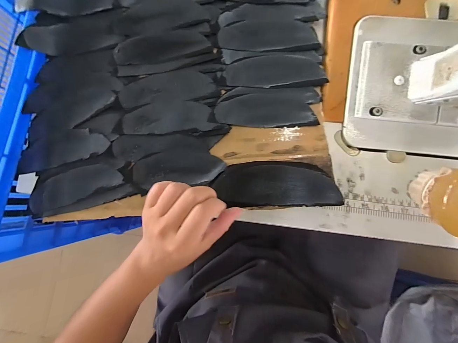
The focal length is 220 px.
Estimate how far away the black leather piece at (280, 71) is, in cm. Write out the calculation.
Endpoints: (222, 74), (323, 69)
Physical span ~ 14.1 cm
Apparent span = sqrt((323 - 222)**2 + (74 - 69)**2) = 101 px
Distance from the camera = focal length * physical span / apparent span = 220 * 14.1 / 101 = 30.7 cm
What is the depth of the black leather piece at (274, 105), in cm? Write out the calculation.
Endpoints: (218, 103), (318, 103)
Physical span ~ 13.8 cm
Apparent span = 318 - 218 = 100 px
Distance from the camera = focal length * physical span / apparent span = 220 * 13.8 / 100 = 30.4 cm
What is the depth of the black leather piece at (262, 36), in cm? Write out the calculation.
Endpoints: (217, 37), (317, 37)
Physical span ~ 14.4 cm
Apparent span = 317 - 217 = 100 px
Distance from the camera = focal length * physical span / apparent span = 220 * 14.4 / 100 = 31.7 cm
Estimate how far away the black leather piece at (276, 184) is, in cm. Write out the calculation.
Endpoints: (209, 186), (336, 184)
Physical span ~ 14.8 cm
Apparent span = sqrt((336 - 209)**2 + (186 - 184)**2) = 127 px
Distance from the camera = focal length * physical span / apparent span = 220 * 14.8 / 127 = 25.6 cm
